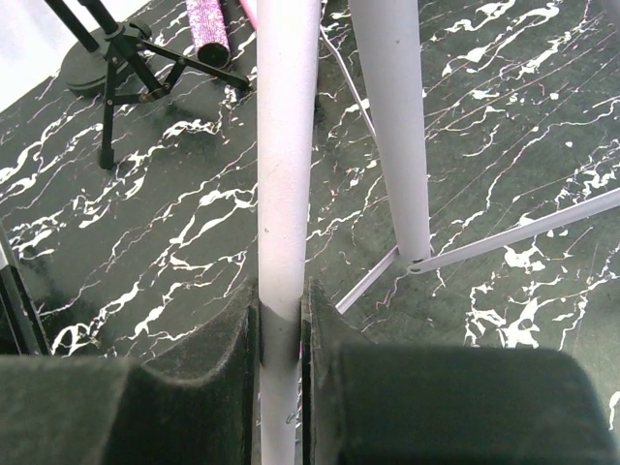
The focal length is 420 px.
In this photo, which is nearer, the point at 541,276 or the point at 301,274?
the point at 301,274

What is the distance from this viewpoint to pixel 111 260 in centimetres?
37.6

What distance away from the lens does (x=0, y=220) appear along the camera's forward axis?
0.45 m

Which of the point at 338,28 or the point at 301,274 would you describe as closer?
the point at 301,274

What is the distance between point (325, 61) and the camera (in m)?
0.42

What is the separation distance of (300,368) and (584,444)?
105 millimetres

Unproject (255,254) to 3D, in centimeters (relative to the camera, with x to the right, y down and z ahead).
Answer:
(-4.4, 1.8, 33.9)

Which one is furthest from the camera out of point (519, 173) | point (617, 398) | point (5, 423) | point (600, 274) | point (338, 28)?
point (338, 28)

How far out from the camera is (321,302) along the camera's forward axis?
0.11m

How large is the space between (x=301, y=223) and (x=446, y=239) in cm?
21.3

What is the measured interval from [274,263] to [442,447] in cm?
9.0

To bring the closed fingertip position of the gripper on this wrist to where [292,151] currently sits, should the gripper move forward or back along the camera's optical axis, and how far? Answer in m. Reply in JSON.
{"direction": "back", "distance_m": 0.043}

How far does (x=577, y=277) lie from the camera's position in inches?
10.56

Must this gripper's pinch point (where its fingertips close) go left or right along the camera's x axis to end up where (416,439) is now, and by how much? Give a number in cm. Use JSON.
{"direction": "right", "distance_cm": 1.7}

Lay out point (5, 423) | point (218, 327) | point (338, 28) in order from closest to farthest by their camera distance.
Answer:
point (5, 423)
point (218, 327)
point (338, 28)

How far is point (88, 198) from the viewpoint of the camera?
16.62 inches

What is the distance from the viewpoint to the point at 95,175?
1.427ft

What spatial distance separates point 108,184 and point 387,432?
1.477 ft

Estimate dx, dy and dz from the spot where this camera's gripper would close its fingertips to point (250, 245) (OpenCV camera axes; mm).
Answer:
(-40, -8, 195)

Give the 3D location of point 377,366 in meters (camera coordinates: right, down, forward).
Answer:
(0.005, 0.011, 0.033)

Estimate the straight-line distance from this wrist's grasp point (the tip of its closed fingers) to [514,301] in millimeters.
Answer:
189

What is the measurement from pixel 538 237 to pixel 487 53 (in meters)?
0.18

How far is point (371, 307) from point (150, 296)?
183mm

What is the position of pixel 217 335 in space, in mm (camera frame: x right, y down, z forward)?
(-20, 22, 90)

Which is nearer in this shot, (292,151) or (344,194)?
(292,151)

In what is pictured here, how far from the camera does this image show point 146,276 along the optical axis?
1.172ft

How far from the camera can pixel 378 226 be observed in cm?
32.3
